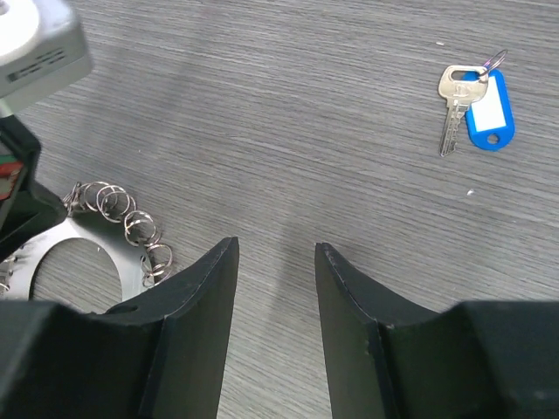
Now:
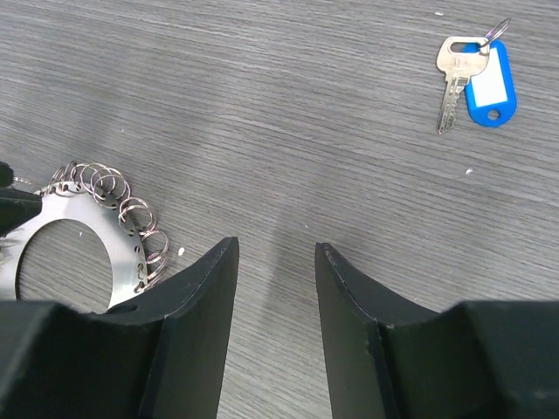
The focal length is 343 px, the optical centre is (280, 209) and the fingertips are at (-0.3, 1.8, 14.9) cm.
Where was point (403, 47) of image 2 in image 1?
[407, 74]
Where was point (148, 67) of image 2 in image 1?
[165, 91]
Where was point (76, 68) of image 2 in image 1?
[95, 92]
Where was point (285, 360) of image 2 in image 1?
[294, 373]
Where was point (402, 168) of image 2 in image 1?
[406, 189]
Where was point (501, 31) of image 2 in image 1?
[500, 61]
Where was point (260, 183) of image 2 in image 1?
[271, 202]
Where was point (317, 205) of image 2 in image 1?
[325, 224]
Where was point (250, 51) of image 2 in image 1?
[261, 76]
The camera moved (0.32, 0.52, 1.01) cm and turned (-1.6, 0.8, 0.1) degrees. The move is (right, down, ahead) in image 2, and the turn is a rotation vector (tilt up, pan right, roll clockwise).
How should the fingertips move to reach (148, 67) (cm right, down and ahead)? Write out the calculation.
In image 1: (165, 91)
Lens distortion: small
Without the rotation = (165, 91) rotated by (1.6, -0.8, -0.1) degrees = (158, 80)
Shift in y = 80 - 67 = 13 px
Pixels from centre = 80 - 209 = -129 px
Depth = (focal length × move down - pixels from centre × move ahead) / shift = (343 × 0.52 - (-129) × 1.01) / 13 = (178.36 - (-130.29)) / 13 = 308.65 / 13 = 23.7 cm
Right of the camera = (x - centre x) × depth / focal length = (148 - 280) × 23.7 / 343 = -9.1 cm
Down from the camera = (y - centre y) × depth / focal length = (67 - 209) × 23.7 / 343 = -9.8 cm
From the fingertips = (right, down, depth) - fingertips = (-9.1, -9.8, 23.7) - (-0.3, 1.8, 14.9) = (-8.8, -11.6, 8.8) cm
Would the fingertips close on that exact spot? no
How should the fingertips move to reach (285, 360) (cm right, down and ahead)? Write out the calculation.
In image 1: (294, 373)
Lens distortion: small
Without the rotation = (294, 373) rotated by (1.6, -0.8, -0.1) degrees = (289, 361)
Shift in x = 289 - 285 = 4 px, too small to triangulate
Depth ≈ 19.3 cm
Right of the camera = (x - centre x) × depth / focal length = (285 - 280) × 19.3 / 343 = 0.3 cm
Down from the camera = (y - centre y) × depth / focal length = (360 - 209) × 19.3 / 343 = 8.5 cm
From the fingertips = (right, down, depth) - fingertips = (0.3, 8.5, 19.3) - (-0.3, 1.8, 14.9) = (0.6, 6.7, 4.4) cm
Would the fingertips close on that exact spot? no
